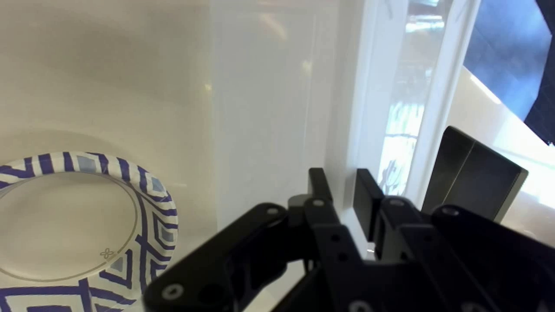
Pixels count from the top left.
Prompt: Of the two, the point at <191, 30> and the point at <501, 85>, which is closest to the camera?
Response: The point at <191, 30>.

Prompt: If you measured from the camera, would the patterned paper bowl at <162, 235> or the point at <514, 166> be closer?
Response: The patterned paper bowl at <162, 235>.

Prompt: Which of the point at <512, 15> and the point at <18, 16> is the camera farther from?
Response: The point at <512, 15>.

